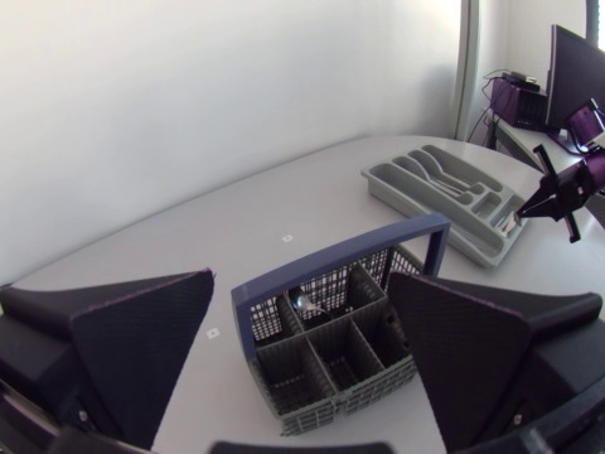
**Question:** Figure out whether the surface at (294,143) or the surface at (155,117) is nearer the camera.
**Answer:** The surface at (155,117)

**Question:** I need to know: is the surface at (477,47) nearer the camera than the surface at (532,85) is? Answer yes or no.
**Answer:** Yes

**Question:** please estimate depth for the surface at (380,255)
**Answer:** 36.7 cm

**Question:** Distance from the surface at (532,85) to the surface at (256,312)?
**Answer:** 150.1 cm

**Question:** The surface at (256,312) vs the surface at (243,320): how much deeper into the scene is the first?
**Answer:** 9.1 cm

